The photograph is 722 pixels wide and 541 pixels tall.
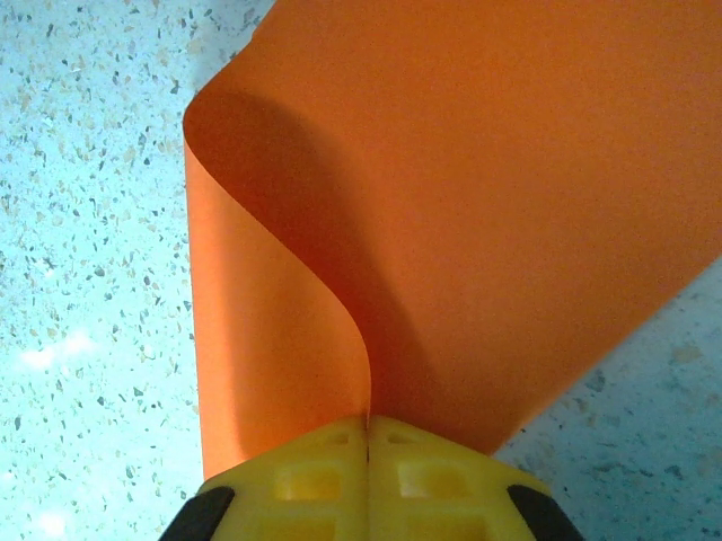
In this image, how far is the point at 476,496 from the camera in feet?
0.20

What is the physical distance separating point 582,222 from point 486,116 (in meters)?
0.03

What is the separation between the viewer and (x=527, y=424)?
0.08 meters

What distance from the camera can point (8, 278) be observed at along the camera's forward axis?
0.15 meters

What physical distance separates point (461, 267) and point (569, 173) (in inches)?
0.94

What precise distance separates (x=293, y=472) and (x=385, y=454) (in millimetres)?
15

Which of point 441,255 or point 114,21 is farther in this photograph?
point 114,21

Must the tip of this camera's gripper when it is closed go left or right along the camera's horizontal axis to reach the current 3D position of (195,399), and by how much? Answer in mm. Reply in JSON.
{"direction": "left", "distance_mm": 46}

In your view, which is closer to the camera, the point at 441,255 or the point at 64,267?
the point at 441,255

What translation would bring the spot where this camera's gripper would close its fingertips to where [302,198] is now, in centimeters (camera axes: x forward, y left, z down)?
(0.2, 1.4, -5.1)

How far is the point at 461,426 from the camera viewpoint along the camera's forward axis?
84mm

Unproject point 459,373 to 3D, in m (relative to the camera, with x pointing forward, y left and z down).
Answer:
(0.083, -0.018, 0.019)

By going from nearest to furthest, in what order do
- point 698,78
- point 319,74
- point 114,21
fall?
point 698,78
point 319,74
point 114,21

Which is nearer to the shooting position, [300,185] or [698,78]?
[698,78]

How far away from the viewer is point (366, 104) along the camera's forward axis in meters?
0.09

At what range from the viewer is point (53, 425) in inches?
5.75

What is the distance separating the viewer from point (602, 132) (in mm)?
71

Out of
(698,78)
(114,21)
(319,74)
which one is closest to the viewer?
(698,78)

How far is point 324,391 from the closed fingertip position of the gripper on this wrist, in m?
0.01

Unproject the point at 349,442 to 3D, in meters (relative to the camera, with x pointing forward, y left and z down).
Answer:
(0.077, 0.002, 0.029)

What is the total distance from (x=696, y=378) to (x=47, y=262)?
0.17 meters

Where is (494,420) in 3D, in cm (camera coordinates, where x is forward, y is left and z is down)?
(8.2, -2.4, 2.7)

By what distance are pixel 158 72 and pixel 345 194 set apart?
0.07 meters

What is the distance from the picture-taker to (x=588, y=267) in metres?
0.07

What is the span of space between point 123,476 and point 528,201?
0.448 feet

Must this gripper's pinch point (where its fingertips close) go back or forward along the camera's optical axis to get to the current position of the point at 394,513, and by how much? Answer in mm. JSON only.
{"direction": "back", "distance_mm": 36}

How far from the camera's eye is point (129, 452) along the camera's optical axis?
130 mm
